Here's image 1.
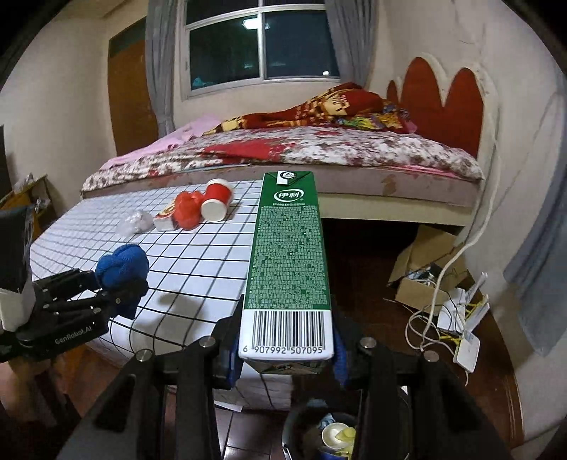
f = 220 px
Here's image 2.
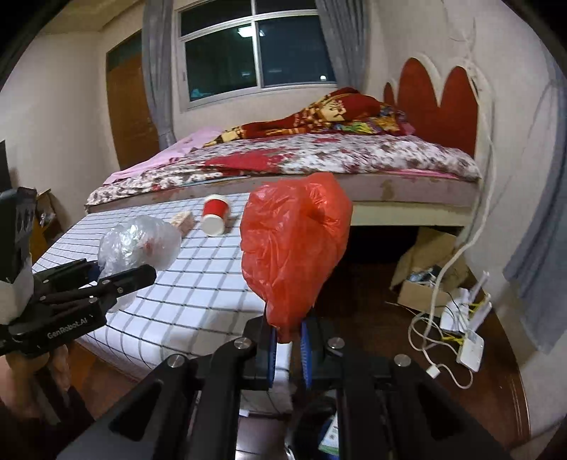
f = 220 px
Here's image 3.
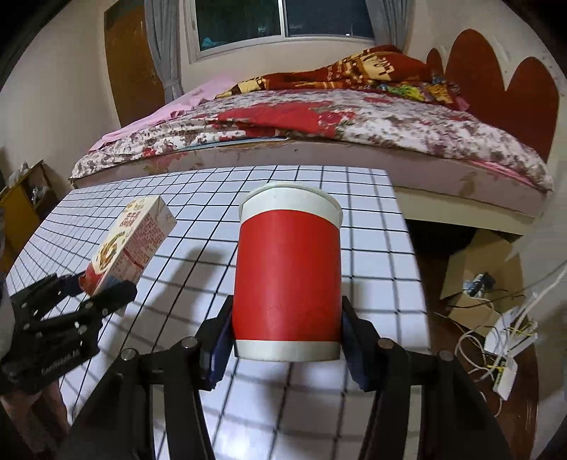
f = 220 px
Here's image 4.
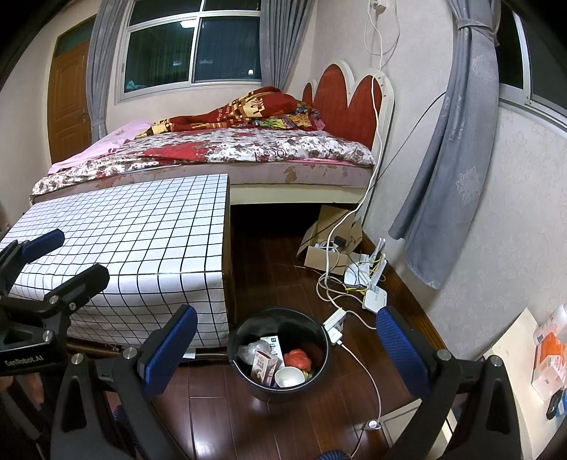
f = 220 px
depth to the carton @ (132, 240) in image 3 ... 5.7 inches
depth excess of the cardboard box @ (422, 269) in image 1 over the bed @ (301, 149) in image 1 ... 6.0 inches
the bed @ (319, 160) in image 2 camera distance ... 26.1 inches
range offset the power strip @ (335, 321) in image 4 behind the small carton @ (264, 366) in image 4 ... 9.8 inches
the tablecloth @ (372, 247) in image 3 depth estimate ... 9.4 inches
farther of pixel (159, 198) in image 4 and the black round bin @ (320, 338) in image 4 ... pixel (159, 198) in image 4
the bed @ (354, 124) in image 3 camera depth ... 15.6 inches
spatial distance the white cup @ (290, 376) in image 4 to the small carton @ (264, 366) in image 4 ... 2.8 inches
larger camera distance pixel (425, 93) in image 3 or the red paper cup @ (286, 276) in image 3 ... pixel (425, 93) in image 3
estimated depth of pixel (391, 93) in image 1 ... 53.6 inches
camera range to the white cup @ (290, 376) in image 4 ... 18.7 inches
